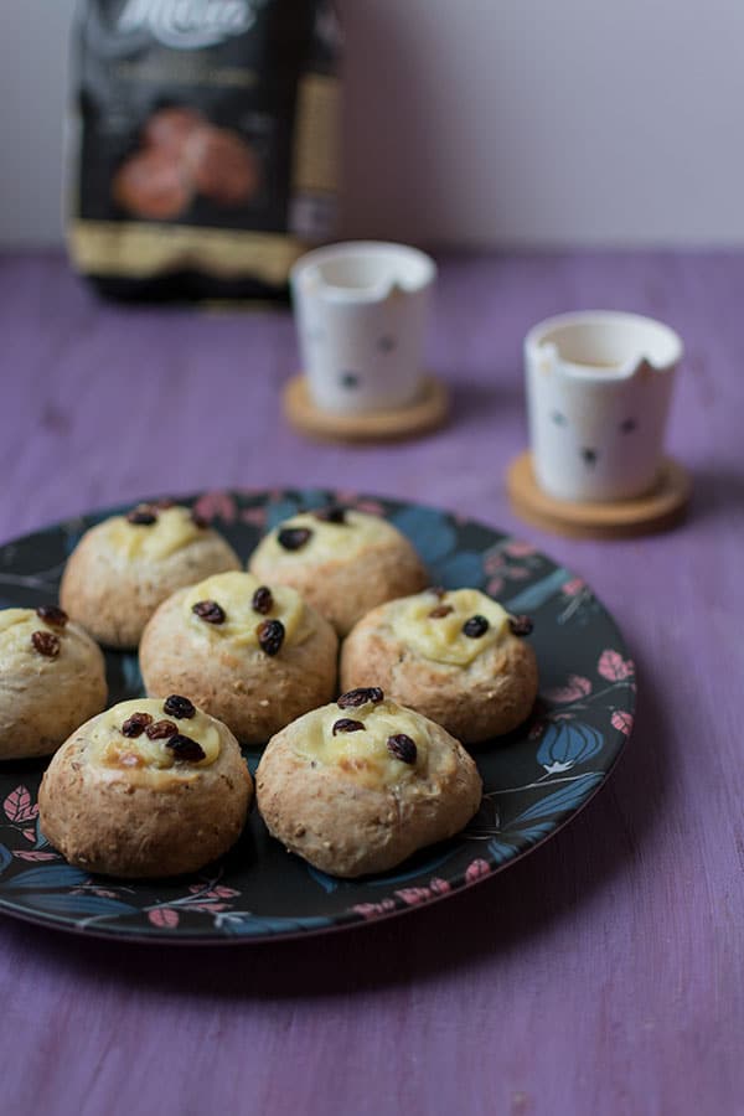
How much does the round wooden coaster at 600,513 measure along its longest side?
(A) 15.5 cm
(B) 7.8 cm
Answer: (B)
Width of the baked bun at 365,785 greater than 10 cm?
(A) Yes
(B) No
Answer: (B)
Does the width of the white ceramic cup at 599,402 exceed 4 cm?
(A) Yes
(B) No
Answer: (A)
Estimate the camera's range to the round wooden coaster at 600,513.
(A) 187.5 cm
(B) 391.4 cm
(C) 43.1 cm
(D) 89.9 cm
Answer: (D)
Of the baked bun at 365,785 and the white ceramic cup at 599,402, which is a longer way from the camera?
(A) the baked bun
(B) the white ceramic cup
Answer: (B)
